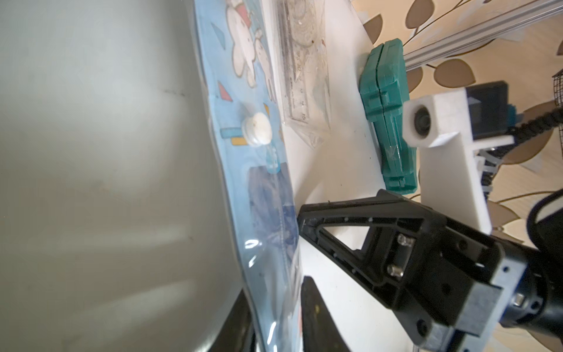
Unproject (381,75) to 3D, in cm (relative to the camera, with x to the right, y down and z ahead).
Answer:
(15.3, -14.3, 29.8)

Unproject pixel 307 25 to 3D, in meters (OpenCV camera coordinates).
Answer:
(0.026, -0.138, 0.192)

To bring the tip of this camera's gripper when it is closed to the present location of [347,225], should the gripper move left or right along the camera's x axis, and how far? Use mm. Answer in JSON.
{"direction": "right", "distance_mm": 45}

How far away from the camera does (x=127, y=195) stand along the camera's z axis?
6.7 cm

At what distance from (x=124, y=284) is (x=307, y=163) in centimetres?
13.4

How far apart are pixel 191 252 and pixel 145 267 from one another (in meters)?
0.017

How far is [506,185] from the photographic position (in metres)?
0.500

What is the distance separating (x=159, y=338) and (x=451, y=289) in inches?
5.30

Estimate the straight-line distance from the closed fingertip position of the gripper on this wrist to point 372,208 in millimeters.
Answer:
73

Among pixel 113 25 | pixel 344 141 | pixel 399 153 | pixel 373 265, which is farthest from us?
pixel 399 153

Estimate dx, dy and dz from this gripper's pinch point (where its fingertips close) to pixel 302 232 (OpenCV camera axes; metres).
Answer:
(0.017, -0.010, 0.055)

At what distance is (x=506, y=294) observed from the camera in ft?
0.306

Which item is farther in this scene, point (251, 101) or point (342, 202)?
point (342, 202)

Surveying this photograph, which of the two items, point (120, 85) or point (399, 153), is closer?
point (120, 85)

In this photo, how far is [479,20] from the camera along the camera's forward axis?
0.478 meters

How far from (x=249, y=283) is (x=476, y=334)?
0.116 m

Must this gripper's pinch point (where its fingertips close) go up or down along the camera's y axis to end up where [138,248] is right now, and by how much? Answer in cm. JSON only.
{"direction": "up", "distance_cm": 2.6}

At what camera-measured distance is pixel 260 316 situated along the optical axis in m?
0.072

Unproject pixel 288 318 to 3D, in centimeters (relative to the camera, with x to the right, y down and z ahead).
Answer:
(0.4, 5.7, 8.4)

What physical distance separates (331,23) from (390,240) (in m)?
0.253

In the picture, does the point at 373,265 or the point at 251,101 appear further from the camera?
the point at 373,265

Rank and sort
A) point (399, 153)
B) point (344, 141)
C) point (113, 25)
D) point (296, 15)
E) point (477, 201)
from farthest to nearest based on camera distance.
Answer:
point (399, 153), point (344, 141), point (296, 15), point (477, 201), point (113, 25)

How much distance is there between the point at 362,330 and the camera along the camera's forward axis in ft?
0.784

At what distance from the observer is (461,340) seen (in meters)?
0.098

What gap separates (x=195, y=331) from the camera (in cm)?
8.3

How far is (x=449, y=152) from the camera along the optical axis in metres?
0.118

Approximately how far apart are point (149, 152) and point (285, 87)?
110 mm
